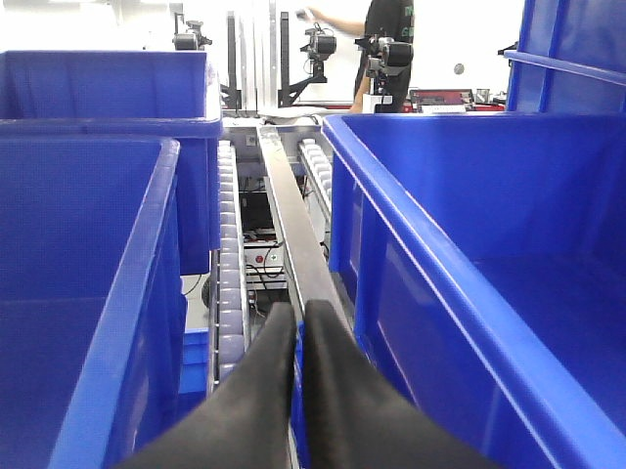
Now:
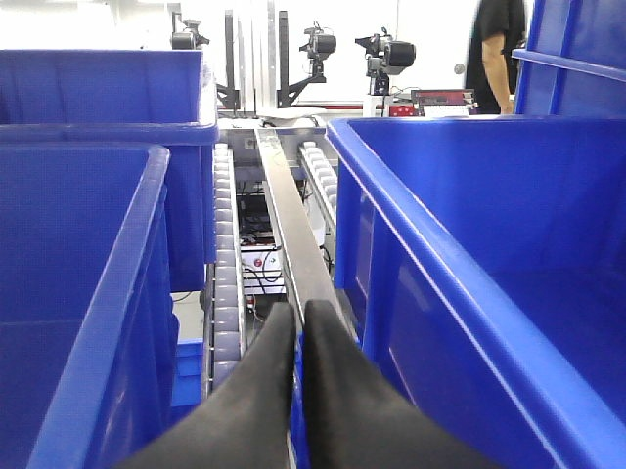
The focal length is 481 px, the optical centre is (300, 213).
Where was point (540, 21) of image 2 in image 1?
[529, 23]
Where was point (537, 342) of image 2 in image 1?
[487, 290]
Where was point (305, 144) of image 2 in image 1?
[305, 141]
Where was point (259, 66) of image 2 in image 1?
[261, 66]
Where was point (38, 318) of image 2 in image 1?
[58, 296]
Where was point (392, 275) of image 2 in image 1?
[380, 252]
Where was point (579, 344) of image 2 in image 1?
[554, 321]
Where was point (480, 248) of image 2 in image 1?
[466, 236]
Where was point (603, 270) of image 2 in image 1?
[582, 257]
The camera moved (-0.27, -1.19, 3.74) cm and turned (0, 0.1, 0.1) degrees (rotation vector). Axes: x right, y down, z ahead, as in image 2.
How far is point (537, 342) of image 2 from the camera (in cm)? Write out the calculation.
In image 1: (487, 290)
Lens distortion: small
Corrected for the turn = (487, 290) rotated by (0, -0.1, -0.1) degrees = (486, 290)
Shift in y = 290 − 342 = -52 px
Pixels from centre = 290 − 213 = 77 px
Depth = (focal length × move down − pixels from centre × move ahead) ÷ shift = (481 × (-1.19) − 77 × 3.74) ÷ (-52) = (-572.39 − 287.98) ÷ (-52) = -860.37 ÷ (-52) = 16.5 cm
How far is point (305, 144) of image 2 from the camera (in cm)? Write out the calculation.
In image 1: (305, 141)
Lens distortion: small
Corrected for the turn = (305, 141) rotated by (0, -0.1, -0.1) degrees = (304, 141)
Shift in y = 141 − 144 = -3 px, too small to triangulate
Depth by eye ≈ 95.6 cm
